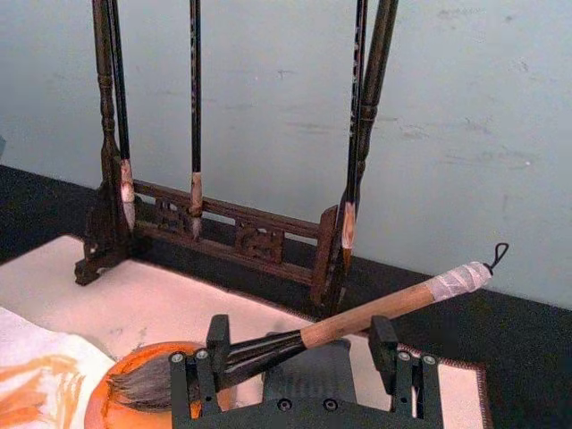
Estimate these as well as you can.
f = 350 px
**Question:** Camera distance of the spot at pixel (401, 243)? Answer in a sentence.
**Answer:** The camera is separated from the spot at pixel (401, 243) by 0.447 m.

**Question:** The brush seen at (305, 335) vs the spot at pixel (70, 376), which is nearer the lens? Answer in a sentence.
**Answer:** Between the brush seen at (305, 335) and the spot at pixel (70, 376), the lens is nearest to the brush seen at (305, 335).

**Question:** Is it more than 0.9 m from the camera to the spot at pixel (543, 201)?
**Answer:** No.

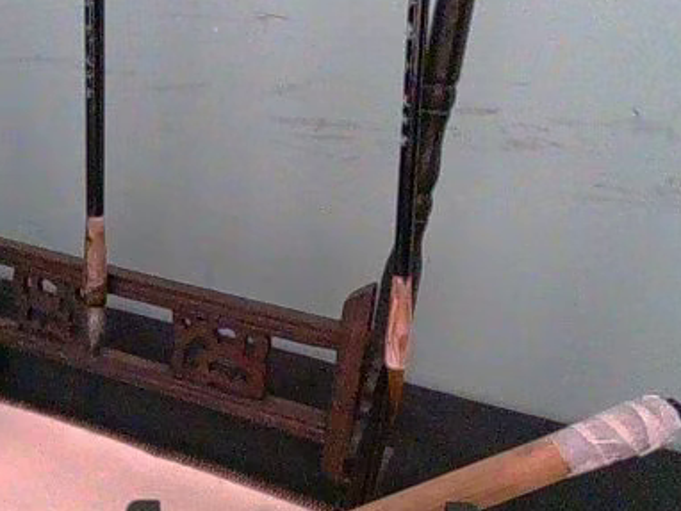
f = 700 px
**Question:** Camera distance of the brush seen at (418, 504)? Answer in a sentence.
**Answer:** The camera is separated from the brush seen at (418, 504) by 0.216 m.

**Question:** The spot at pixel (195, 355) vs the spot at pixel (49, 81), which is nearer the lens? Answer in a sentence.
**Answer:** Between the spot at pixel (195, 355) and the spot at pixel (49, 81), the lens is nearest to the spot at pixel (195, 355).

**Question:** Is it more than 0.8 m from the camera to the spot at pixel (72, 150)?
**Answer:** No.

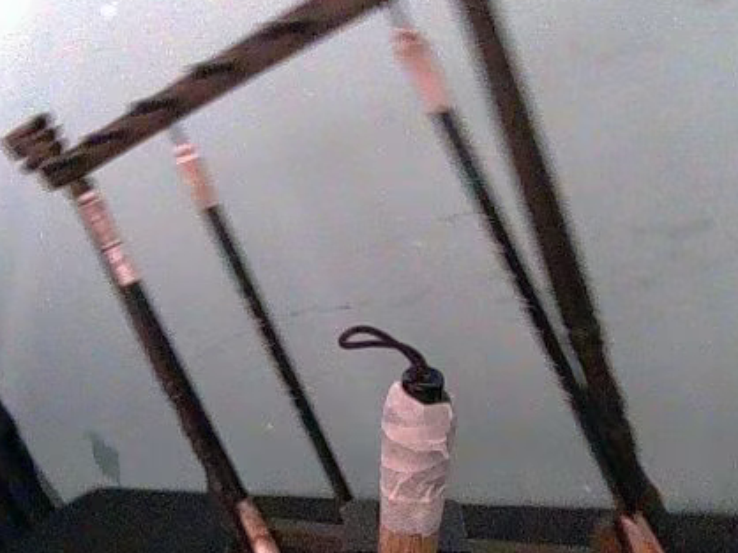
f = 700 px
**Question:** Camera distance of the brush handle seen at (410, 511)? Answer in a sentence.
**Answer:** The camera is separated from the brush handle seen at (410, 511) by 0.132 m.

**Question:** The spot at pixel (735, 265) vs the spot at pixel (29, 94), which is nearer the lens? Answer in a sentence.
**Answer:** Between the spot at pixel (735, 265) and the spot at pixel (29, 94), the lens is nearest to the spot at pixel (735, 265).

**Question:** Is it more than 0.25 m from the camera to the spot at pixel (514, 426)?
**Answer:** Yes.

